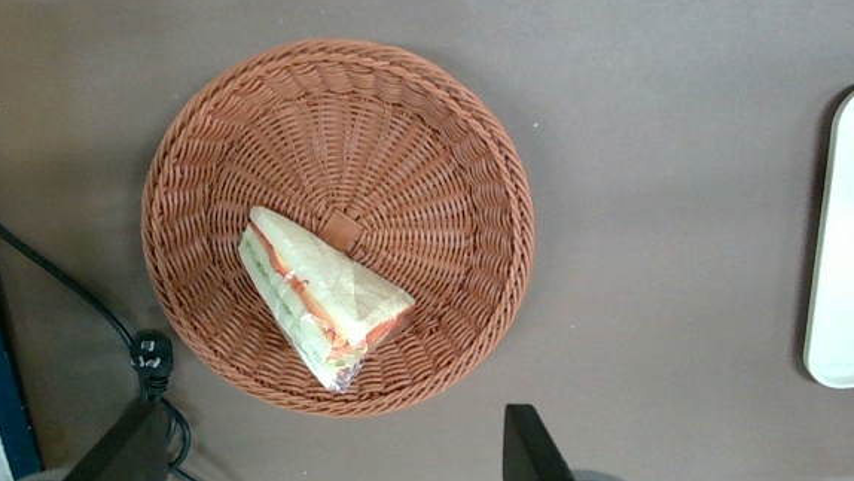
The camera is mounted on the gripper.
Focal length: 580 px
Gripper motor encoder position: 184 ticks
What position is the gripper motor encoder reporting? The gripper motor encoder reports 184 ticks.
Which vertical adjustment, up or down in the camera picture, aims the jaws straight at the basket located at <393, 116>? up
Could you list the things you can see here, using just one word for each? Basket, sandwich, plug, cable
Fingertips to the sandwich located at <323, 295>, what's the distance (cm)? 23.0 centimetres
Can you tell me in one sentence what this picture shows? A wrapped sandwich sits in a round brown woven basket on a grey surface, with a black cable and plug off to the left.
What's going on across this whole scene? The view looks down on a plain grey surface where a round wicker basket holds a wedge-shaped sandwich in clear wrapping. A black power cable with a plug lies to the left, and a white object with rounded corners is partly visible at the right edge. Dark gripper fingers poke in from the bottom.
